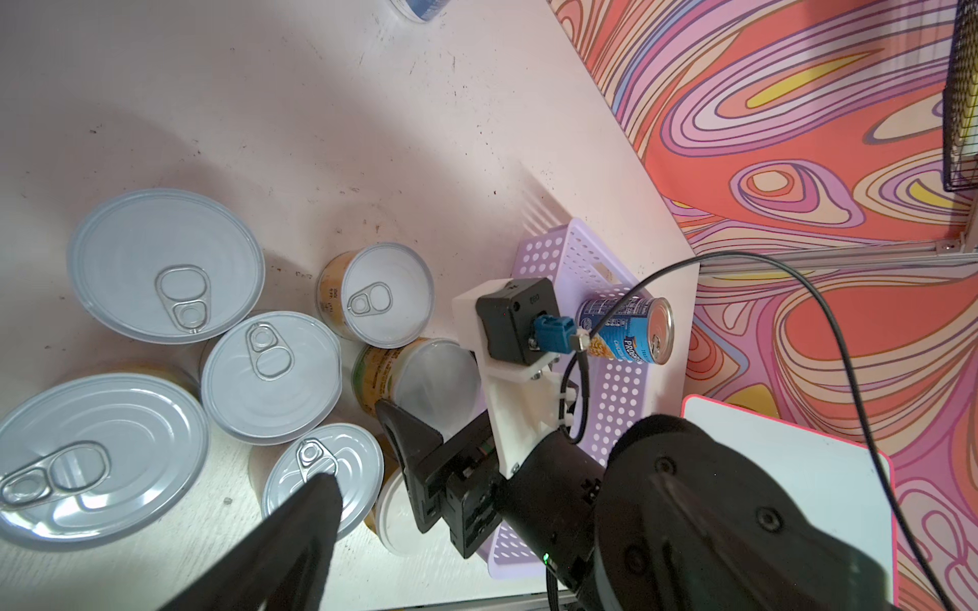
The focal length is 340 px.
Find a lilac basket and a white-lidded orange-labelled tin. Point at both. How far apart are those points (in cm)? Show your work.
Lilac basket: at (578, 281), depth ~ 50.7 cm
White-lidded orange-labelled tin: at (375, 287), depth ~ 24.8 cm
Gap across the image ~ 21.6 cm
Depth gap = 50.7 - 24.8 = 25.9 cm
Total distance = sqrt(gap across the image**2 + depth gap**2) = sqrt(21.6**2 + 25.9**2) = 33.7 cm
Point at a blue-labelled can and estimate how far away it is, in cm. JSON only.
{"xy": [633, 338], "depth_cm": 45.2}
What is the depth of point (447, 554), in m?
0.360
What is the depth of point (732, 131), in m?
0.603
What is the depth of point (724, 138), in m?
0.620
